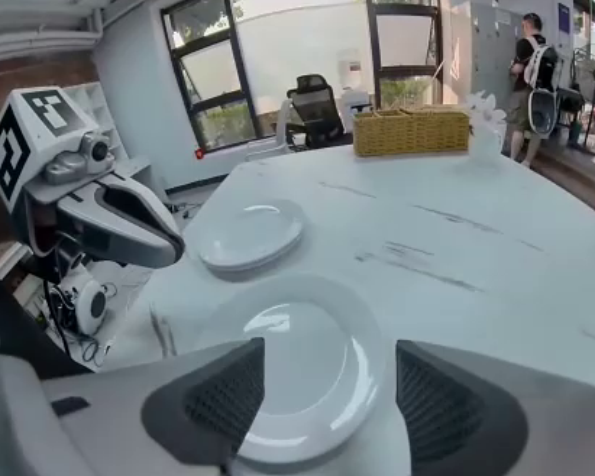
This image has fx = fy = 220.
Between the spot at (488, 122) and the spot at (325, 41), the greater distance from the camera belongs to the spot at (325, 41).
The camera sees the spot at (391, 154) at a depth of 47.8 centimetres.
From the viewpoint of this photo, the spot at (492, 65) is 144.9 centimetres away.
